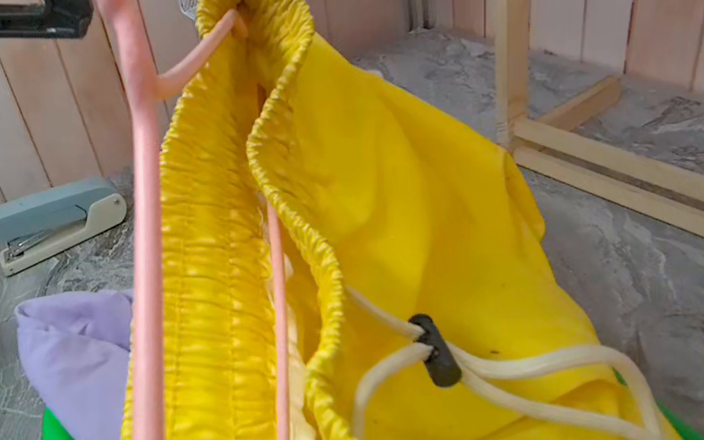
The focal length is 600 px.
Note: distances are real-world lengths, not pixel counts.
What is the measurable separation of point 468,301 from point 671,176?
29.1 cm

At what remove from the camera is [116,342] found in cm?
36.2

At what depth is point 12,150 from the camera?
2.246 ft

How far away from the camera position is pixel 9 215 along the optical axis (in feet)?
1.83

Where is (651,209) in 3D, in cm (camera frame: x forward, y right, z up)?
(55.7, 21.2, 1.0)

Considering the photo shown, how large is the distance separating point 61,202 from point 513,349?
472mm

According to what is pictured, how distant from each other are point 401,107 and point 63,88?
0.54 m

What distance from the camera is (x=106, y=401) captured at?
1.067 ft

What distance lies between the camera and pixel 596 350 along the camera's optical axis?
0.29m

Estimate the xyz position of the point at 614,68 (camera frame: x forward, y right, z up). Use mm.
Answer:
(782, 268, 159)

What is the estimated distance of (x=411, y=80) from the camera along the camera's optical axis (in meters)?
0.80

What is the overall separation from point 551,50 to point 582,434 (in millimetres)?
642

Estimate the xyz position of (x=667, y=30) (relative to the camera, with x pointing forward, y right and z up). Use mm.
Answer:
(719, 292, 178)

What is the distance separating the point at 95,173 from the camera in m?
0.76

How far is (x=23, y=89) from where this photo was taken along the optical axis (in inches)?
26.19

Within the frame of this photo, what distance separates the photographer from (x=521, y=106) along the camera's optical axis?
1.984 feet

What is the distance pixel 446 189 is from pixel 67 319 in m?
0.23
